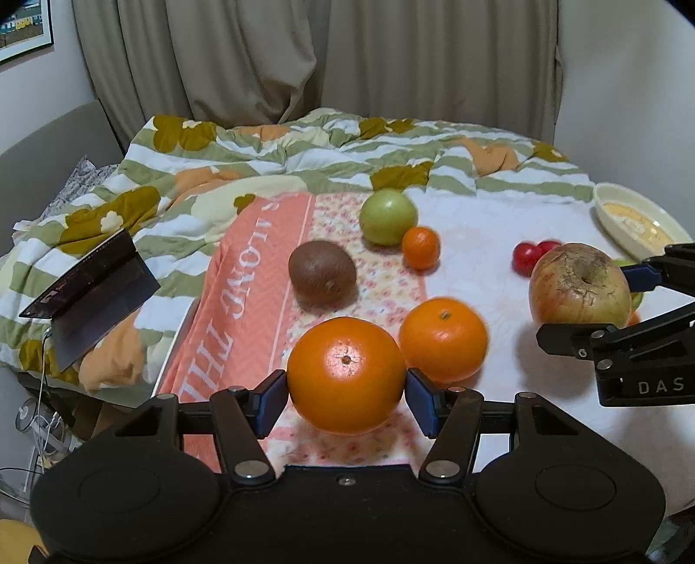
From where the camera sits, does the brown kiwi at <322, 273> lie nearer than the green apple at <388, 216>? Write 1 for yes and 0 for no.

1

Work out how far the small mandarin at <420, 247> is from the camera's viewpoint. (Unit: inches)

10.3 in

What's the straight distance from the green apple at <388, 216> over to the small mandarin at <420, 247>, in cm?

4.1 cm

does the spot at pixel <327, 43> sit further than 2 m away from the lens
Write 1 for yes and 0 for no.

0

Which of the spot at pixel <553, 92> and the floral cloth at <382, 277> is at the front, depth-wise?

The floral cloth at <382, 277>

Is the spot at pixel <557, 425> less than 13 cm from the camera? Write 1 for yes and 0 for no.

1

